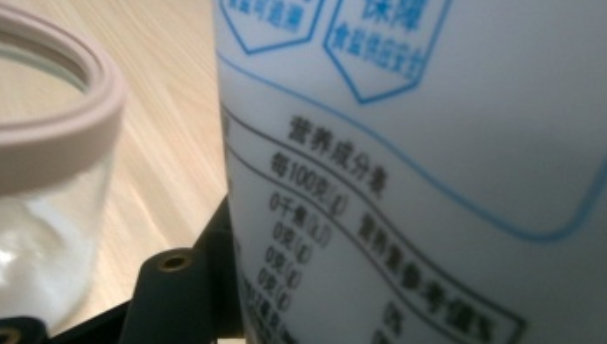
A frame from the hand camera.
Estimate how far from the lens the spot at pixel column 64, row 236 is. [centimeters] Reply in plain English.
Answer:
Around 17.4 centimeters.
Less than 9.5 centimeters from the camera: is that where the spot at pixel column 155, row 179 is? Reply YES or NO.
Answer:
NO
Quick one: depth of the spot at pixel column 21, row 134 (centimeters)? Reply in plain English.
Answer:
8.9 centimeters from the camera.
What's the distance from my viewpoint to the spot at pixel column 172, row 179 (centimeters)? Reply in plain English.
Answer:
Somewhere near 22.9 centimeters.
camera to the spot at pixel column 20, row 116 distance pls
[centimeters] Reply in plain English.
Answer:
The camera is 21.8 centimeters from the spot at pixel column 20, row 116.
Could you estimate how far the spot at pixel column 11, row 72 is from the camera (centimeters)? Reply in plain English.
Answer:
It's roughly 24.4 centimeters from the lens.
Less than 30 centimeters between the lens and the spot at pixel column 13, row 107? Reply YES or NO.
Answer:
YES
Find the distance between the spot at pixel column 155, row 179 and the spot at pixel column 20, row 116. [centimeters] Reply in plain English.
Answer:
That's roughly 7.9 centimeters.
